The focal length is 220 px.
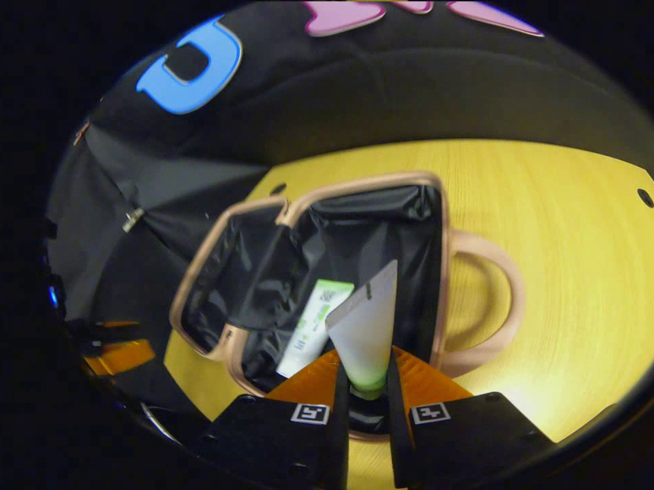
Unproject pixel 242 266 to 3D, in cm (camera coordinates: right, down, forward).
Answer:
(-14.1, 3.9, 34.0)

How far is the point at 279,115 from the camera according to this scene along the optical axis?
36.2 cm

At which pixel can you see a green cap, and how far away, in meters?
(368, 390), 0.092 meters

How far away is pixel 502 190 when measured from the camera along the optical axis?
9.02 inches

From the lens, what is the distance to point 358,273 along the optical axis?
274mm

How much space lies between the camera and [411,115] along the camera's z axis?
300mm

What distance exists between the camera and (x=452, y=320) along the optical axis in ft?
0.607

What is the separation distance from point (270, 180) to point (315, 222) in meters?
0.354

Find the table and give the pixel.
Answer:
(574, 271)

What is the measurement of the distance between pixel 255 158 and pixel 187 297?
43.8 centimetres

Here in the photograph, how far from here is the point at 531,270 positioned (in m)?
0.157

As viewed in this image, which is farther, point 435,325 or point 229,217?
point 229,217

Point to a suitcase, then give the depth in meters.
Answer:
[362,185], 0.295 meters

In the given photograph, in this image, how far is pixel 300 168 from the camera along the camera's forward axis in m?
0.568

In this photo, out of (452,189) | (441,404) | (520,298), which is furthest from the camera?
(452,189)

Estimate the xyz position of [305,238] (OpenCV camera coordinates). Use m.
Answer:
(-0.036, -0.012, 0.356)

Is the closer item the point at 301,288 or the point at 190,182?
the point at 301,288

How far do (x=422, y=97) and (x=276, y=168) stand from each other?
513 millimetres

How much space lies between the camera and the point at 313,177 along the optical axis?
498mm

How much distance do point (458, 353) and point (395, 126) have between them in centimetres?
42.0
